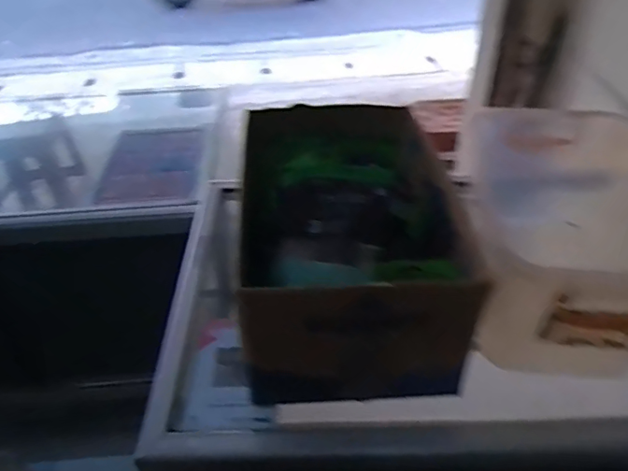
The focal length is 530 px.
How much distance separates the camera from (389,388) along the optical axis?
57.8 centimetres

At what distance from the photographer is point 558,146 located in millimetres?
751

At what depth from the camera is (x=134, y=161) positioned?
103.2 cm

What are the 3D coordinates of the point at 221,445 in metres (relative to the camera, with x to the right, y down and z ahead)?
(-0.098, 0.220, 0.552)

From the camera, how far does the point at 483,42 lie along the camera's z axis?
145.6 cm

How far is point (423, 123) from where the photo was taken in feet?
5.967

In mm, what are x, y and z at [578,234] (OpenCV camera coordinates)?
(400, -2, 793)

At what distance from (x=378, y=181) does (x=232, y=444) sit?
342 millimetres

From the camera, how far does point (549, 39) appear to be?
1397mm

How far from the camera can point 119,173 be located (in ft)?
3.336

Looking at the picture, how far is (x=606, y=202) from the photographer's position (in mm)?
765

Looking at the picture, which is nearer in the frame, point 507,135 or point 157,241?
point 507,135

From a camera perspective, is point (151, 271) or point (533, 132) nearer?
point (533, 132)

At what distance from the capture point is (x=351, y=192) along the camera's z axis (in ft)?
2.024

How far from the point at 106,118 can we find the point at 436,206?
222.8cm

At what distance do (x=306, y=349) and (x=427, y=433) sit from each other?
18.4 centimetres

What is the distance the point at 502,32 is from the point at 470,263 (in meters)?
1.080

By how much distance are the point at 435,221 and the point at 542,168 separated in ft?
0.919

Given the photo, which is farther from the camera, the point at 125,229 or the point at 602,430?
the point at 125,229

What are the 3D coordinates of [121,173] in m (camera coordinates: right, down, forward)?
(-0.374, -0.120, 1.017)

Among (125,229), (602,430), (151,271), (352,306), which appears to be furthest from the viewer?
(151,271)

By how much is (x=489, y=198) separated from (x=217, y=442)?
1.709ft

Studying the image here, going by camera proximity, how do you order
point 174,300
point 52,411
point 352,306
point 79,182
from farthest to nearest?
point 79,182
point 52,411
point 174,300
point 352,306
